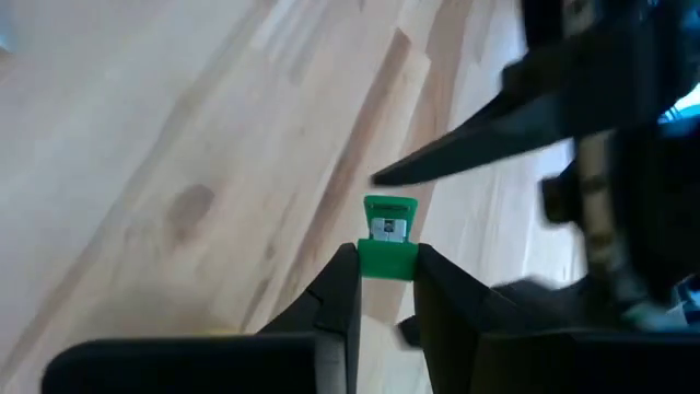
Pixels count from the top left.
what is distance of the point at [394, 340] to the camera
Approximately 9.7 inches

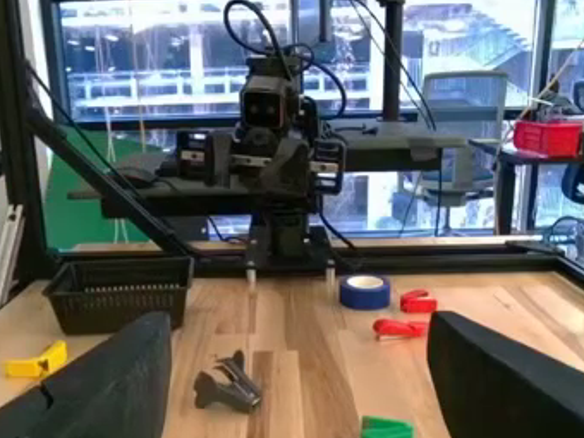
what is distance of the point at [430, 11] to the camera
Approximately 138.8 inches

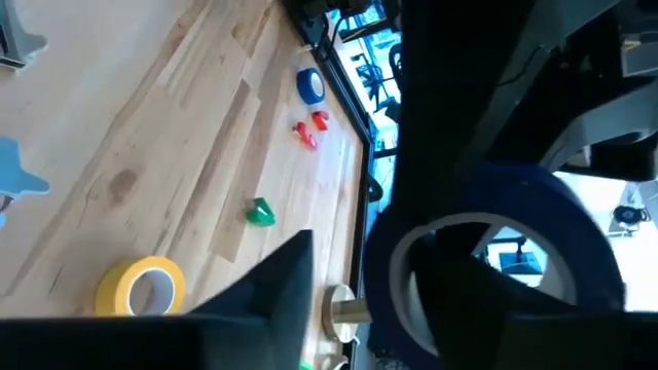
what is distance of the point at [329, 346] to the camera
Approximately 22.1 inches

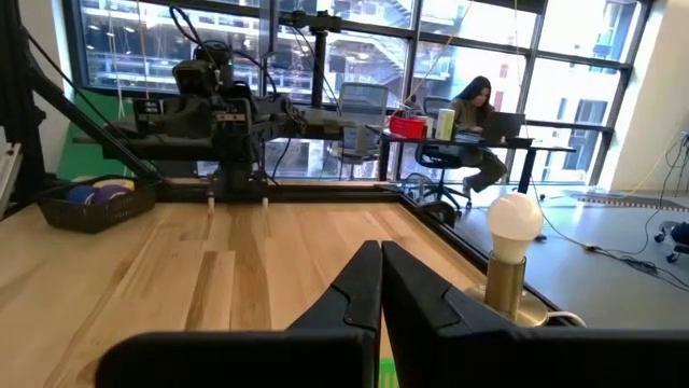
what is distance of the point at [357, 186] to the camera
Approximately 34.3 inches

